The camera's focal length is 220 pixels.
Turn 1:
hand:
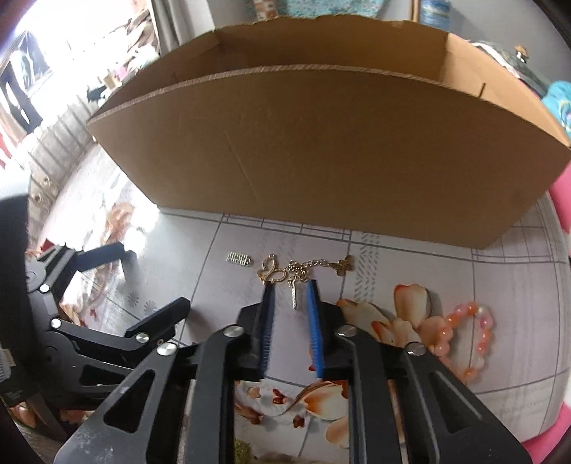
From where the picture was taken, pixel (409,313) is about 13 centimetres away.
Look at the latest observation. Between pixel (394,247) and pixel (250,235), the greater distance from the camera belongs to pixel (250,235).
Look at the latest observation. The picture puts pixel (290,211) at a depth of 16 centimetres.
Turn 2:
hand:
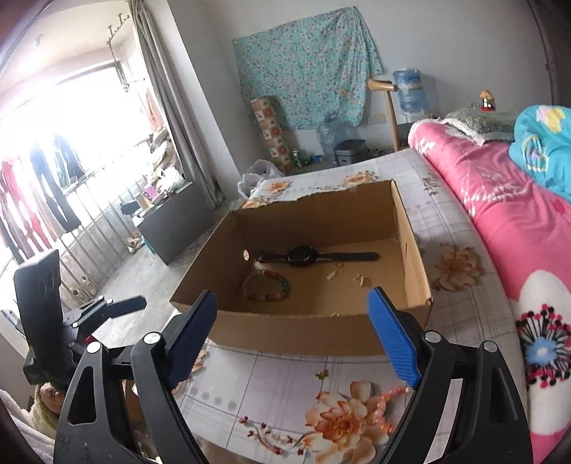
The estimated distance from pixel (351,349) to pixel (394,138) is 98 centimetres.
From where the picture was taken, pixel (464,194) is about 35 centimetres away.
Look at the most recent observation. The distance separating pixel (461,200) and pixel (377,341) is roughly 37 centimetres.
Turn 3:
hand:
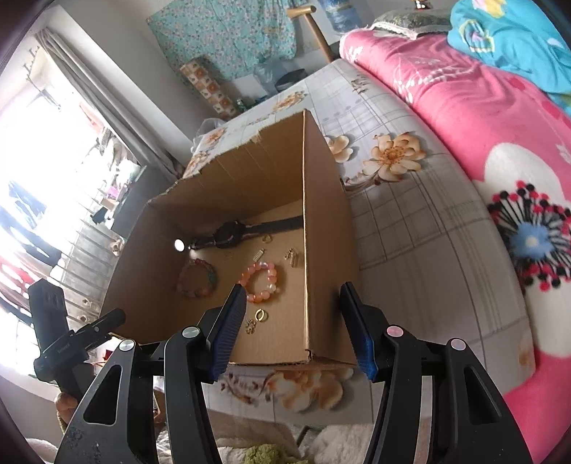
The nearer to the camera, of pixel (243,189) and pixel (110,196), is pixel (243,189).
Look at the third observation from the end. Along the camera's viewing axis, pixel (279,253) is 16 centimetres out.
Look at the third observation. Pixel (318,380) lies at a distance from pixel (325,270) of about 13 centimetres.
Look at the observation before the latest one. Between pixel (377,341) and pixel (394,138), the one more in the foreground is pixel (377,341).
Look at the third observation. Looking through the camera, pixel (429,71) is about 26 centimetres away.
